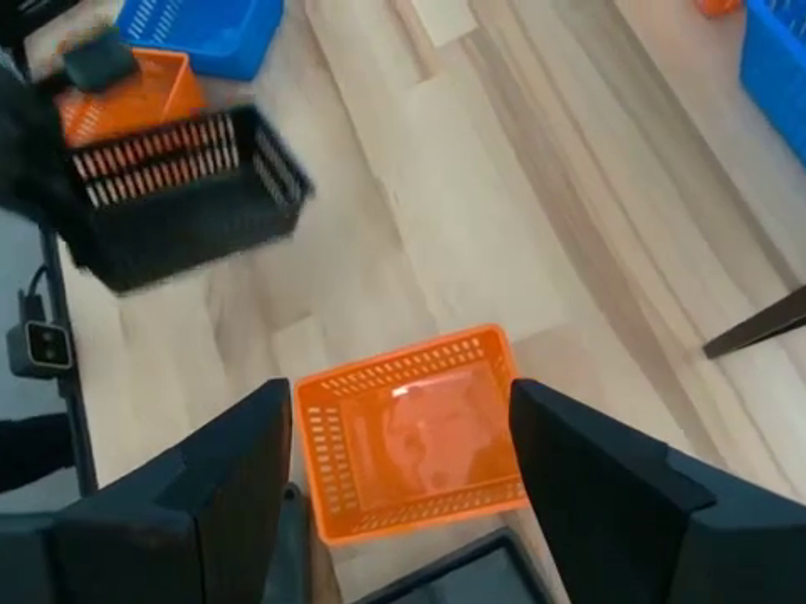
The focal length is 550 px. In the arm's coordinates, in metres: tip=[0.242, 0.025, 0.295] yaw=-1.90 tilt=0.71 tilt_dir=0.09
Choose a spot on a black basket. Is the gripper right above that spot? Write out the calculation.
Black basket: at (198, 187)
Where the gripper would land: (514, 444)
Error right in the image ≈ -0.181 m
Error up in the image ≈ 0.161 m
Image right, in the arm's axes = (cos(yaw), sin(yaw)) = (cos(-1.90), sin(-1.90)) = (-0.323, -0.946)
Image up, in the arm's axes = (-sin(yaw), cos(yaw)) = (0.946, -0.323)
Move = error right * image right + error up * image up = -0.181 * (-0.323, -0.946) + 0.161 * (0.946, -0.323) = (0.211, 0.119) m
Goal = tip + move = (0.242, 0.025) + (0.211, 0.119) = (0.453, 0.144) m
Length of the move = sqrt(0.211^2 + 0.119^2) = 0.242 m
Lined up (within 0.02 m)? 0.242 >= 0.02, so no
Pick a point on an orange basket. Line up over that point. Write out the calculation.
Orange basket: at (403, 413)
Where the gripper would land: (514, 444)
Error right in the image ≈ -0.081 m
Error up in the image ≈ 0.023 m
Image right, in the arm's axes = (cos(yaw), sin(yaw)) = (cos(-1.90), sin(-1.90)) = (-0.323, -0.946)
Image up, in the arm's axes = (-sin(yaw), cos(yaw)) = (0.946, -0.323)
Move = error right * image right + error up * image up = -0.081 * (-0.323, -0.946) + 0.023 * (0.946, -0.323) = (0.048, 0.069) m
Goal = tip + move = (0.242, 0.025) + (0.048, 0.069) = (0.290, 0.094) m
Length of the move = sqrt(0.048^2 + 0.069^2) = 0.084 m
Lined up before the move (within 0.02 m)? 0.084 >= 0.02, so no
